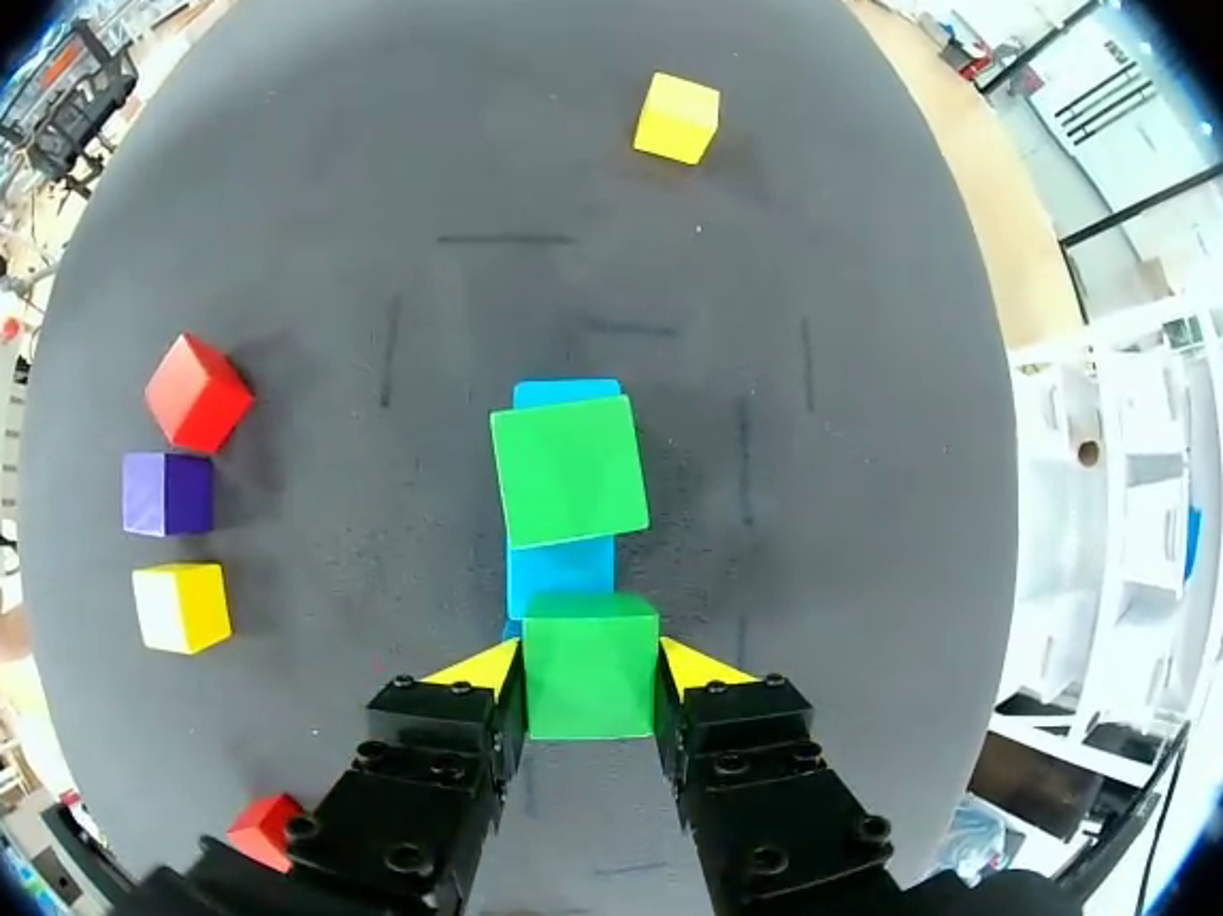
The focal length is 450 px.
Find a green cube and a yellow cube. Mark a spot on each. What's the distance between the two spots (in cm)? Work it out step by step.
Green cube: pixel (572, 480), depth: about 9.3 cm
Yellow cube: pixel (680, 118), depth: about 13.9 cm
Difference in the image plane: about 15.4 cm
Depth difference = 13.9 - 9.3 = 4.6 cm
Total distance = sqrt(difference in the image plane^2 + depth difference^2) = sqrt(15.4^2 + 4.6^2) = 16.1 cm
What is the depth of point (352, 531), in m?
0.139
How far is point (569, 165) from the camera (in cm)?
15.7
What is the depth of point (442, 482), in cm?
14.5
